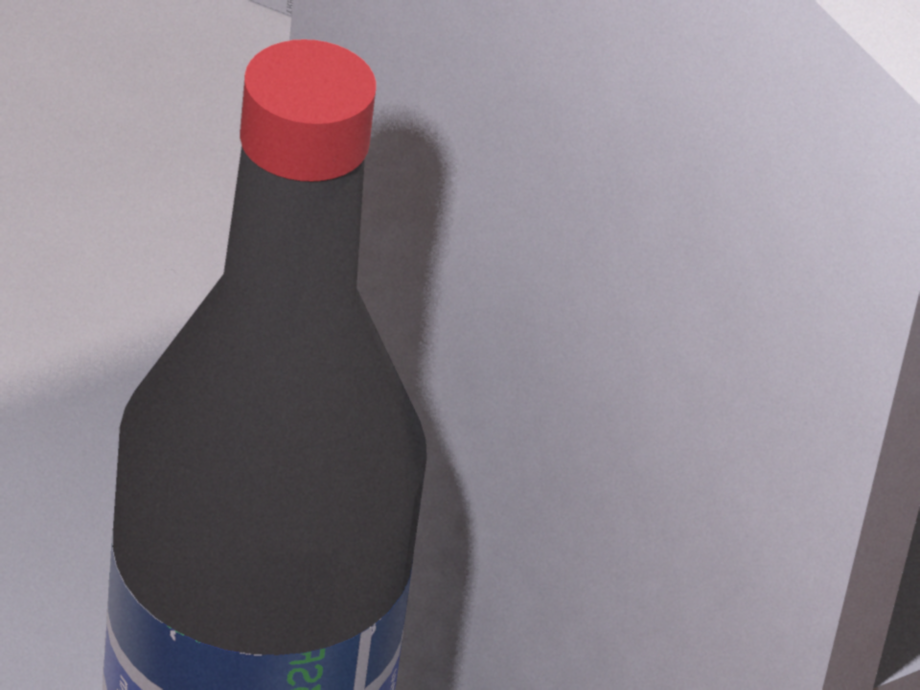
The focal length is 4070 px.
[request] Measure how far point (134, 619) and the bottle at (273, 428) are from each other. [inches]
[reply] 3.1
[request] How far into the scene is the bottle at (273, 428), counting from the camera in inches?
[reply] 37.9
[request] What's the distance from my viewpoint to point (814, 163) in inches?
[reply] 34.5
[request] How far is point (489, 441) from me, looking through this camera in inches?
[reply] 41.3
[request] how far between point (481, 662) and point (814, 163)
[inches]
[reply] 10.2
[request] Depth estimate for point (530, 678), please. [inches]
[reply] 42.1
